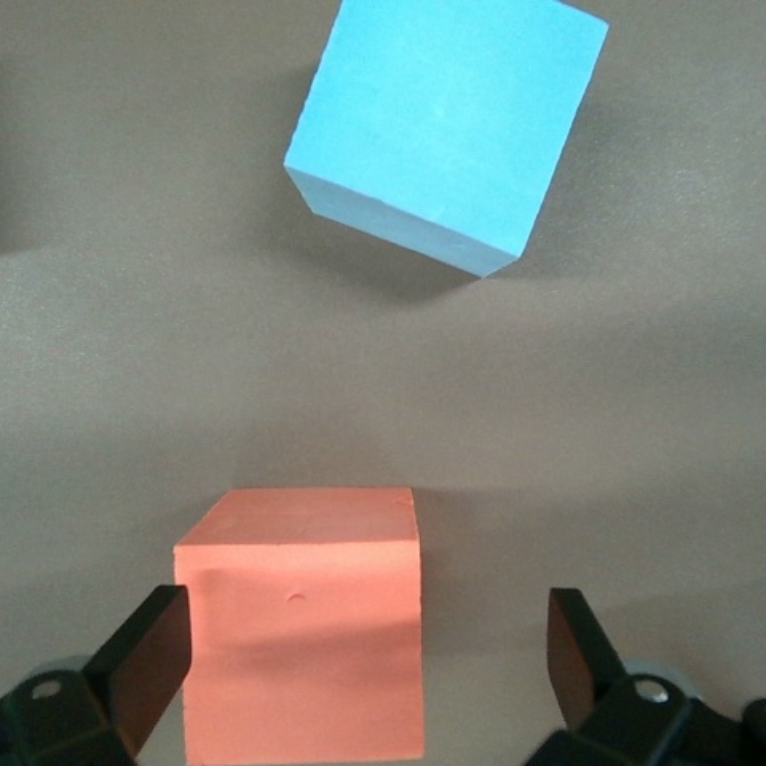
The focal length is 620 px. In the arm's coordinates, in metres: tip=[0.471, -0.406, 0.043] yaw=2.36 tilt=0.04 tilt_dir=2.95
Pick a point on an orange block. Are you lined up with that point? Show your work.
Orange block: at (305, 629)
Spot straight below the gripper: (368, 623)
Error right in the image ≈ -0.016 m
Error up in the image ≈ 0.002 m
Image right, in the arm's axes = (cos(yaw), sin(yaw)) = (cos(2.36), sin(2.36)) = (-0.710, 0.704)
Image up, in the arm's axes = (-sin(yaw), cos(yaw)) = (-0.704, -0.710)
Move = error right * image right + error up * image up = -0.016 * (-0.710, 0.704) + 0.002 * (-0.704, -0.710) = (0.010, -0.013) m
Goal = tip + move = (0.471, -0.406) + (0.010, -0.013) = (0.481, -0.419) m
Length of the move = sqrt(0.010^2 + (-0.013)^2) = 0.016 m
Lined up (within 0.02 m)? 0.016 < 0.02, so yes
